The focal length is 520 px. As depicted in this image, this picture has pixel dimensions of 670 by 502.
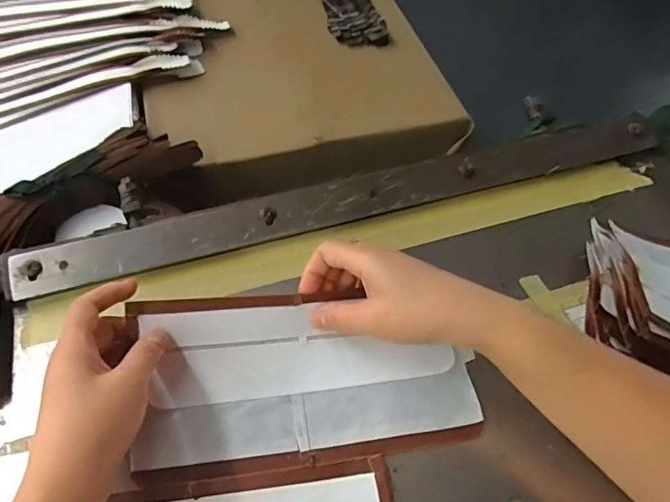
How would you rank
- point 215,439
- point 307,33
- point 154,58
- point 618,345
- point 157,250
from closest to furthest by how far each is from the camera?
point 215,439, point 618,345, point 157,250, point 154,58, point 307,33

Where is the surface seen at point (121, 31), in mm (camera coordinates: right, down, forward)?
(-336, -345, 800)

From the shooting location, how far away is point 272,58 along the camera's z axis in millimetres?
802

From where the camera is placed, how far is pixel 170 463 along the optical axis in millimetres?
318

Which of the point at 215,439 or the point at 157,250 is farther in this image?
the point at 157,250

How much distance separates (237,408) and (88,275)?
15.6 centimetres

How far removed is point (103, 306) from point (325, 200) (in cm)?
19.3

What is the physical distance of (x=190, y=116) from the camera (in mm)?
719

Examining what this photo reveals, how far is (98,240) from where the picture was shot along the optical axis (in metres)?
0.390

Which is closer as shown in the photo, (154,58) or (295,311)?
(295,311)

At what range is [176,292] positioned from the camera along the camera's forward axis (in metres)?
0.397

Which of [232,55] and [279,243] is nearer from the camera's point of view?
[279,243]

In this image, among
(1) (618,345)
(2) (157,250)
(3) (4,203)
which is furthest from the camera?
(3) (4,203)

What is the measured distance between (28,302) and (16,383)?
6.2cm

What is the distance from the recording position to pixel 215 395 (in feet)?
1.109

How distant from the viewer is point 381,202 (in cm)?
44.3

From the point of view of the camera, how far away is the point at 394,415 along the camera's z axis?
1.137 ft

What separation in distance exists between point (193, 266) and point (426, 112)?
1.520 feet

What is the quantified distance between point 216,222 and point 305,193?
7.7 centimetres

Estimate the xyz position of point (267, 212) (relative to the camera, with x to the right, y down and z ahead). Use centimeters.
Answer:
(-5.5, -3.2, 42.0)

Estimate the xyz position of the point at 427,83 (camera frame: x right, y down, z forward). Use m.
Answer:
(0.140, -0.254, 0.794)

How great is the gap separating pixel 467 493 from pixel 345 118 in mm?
534

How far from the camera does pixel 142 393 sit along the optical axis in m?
0.288
